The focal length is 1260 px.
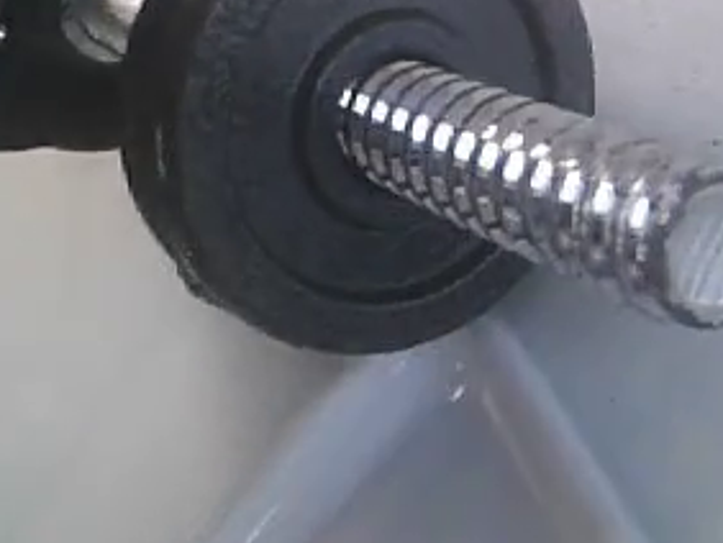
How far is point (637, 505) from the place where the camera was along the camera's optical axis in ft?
0.71

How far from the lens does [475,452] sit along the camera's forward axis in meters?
0.25

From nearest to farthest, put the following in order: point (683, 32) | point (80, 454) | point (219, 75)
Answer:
point (219, 75) < point (683, 32) < point (80, 454)

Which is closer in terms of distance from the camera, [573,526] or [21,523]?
[573,526]

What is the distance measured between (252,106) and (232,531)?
5.47 inches

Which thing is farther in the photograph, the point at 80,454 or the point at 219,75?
the point at 80,454

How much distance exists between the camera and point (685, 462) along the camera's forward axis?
213 mm

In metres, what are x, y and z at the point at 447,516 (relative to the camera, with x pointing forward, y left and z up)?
(0.250, -0.016, -0.045)

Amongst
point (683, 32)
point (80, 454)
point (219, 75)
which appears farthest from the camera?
point (80, 454)

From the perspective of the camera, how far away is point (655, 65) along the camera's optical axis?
0.24 m

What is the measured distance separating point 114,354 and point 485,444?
0.15 metres

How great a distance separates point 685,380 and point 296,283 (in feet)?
0.22

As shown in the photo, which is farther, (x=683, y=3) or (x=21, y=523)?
(x=21, y=523)

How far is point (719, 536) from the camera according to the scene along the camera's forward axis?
0.20 metres

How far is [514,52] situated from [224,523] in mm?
143

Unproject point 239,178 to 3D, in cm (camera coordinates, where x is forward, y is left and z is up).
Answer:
(19.1, 1.8, 1.4)

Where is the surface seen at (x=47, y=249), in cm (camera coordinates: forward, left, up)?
(41.8, 10.4, 0.7)

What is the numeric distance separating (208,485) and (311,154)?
0.14m

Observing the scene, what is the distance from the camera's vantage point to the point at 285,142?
0.19m

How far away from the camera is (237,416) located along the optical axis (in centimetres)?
31.4

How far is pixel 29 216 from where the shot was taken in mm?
437

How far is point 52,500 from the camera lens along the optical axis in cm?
36.7

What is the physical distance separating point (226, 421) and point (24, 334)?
0.409ft
